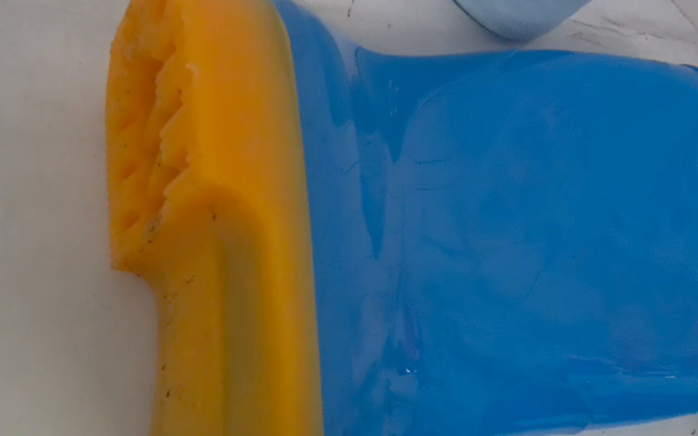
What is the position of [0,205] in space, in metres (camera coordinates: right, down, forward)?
(-0.095, -0.004, 0.130)

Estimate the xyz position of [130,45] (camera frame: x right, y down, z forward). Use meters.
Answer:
(-0.052, -0.039, 0.122)

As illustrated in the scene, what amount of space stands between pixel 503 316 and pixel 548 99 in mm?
80

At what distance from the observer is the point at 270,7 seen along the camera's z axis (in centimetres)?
11.8

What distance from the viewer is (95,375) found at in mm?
135

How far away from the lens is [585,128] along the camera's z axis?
0.225 meters

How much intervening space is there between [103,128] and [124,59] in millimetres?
33

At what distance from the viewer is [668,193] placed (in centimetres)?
24.5

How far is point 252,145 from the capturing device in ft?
0.323

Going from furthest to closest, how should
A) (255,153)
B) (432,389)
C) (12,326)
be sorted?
(432,389) → (12,326) → (255,153)

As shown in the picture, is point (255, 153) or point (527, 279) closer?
point (255, 153)

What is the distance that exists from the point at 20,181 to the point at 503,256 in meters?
0.155

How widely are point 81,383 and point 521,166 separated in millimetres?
162

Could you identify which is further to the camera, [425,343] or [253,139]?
[425,343]

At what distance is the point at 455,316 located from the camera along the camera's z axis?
0.179 metres

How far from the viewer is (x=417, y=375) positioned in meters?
0.168

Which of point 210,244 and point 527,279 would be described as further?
point 527,279

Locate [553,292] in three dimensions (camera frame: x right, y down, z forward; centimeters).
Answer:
(6.9, 2.6, 20.1)

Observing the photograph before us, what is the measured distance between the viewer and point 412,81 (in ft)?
0.639

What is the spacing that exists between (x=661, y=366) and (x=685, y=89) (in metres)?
0.113

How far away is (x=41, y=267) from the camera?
0.132 m

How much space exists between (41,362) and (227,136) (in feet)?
0.277

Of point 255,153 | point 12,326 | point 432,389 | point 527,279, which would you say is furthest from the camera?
point 527,279
